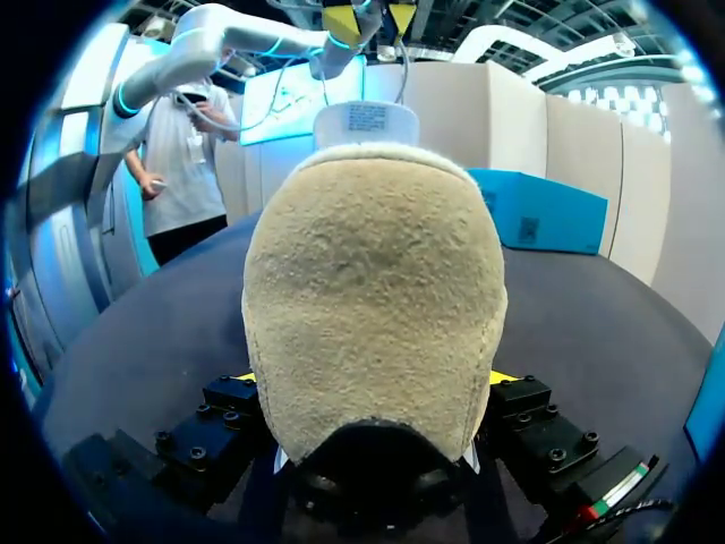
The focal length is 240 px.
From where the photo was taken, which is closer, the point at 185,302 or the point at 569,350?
the point at 569,350

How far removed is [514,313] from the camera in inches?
8.03

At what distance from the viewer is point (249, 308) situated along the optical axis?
0.06 metres

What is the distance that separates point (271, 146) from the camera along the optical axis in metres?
1.60

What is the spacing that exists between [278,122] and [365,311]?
2036mm

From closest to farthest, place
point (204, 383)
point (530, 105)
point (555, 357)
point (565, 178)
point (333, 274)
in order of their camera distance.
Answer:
point (333, 274) → point (204, 383) → point (555, 357) → point (530, 105) → point (565, 178)

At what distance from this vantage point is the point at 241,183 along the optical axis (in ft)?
5.69

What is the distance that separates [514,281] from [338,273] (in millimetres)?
278

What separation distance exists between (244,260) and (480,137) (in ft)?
5.78

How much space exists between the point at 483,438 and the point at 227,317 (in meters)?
0.22

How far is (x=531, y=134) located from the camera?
4.693 feet

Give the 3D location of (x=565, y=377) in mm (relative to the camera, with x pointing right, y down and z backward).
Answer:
(138, 73, -123)

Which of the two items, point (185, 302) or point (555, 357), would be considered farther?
point (185, 302)

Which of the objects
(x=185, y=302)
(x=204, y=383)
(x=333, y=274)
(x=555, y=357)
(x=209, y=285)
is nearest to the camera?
(x=333, y=274)

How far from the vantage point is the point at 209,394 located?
63 mm

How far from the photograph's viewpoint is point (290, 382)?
55 mm

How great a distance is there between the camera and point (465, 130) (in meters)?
1.43

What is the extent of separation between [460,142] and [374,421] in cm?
187.9

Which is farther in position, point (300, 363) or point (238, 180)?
point (238, 180)

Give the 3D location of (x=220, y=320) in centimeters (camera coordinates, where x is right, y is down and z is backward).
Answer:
(-14.8, 3.9, -18.7)

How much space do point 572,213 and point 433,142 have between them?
151.0 cm

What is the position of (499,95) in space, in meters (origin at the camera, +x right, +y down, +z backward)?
(0.901, -1.364, -1.215)

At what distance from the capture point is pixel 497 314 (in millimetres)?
61
